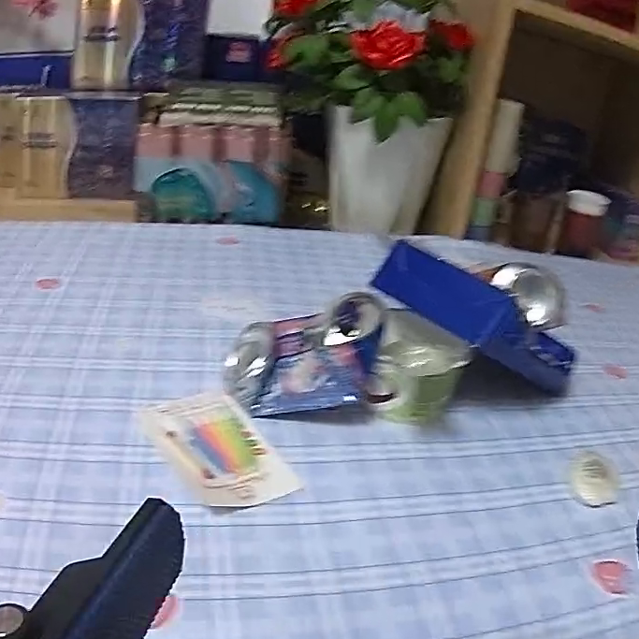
the blue carton located at (474, 311) grip opening (mm): 42
the blue carton located at (474, 311) max extent (mm): 172
the blue carton located at (474, 311) depth (from camera) (mm): 376
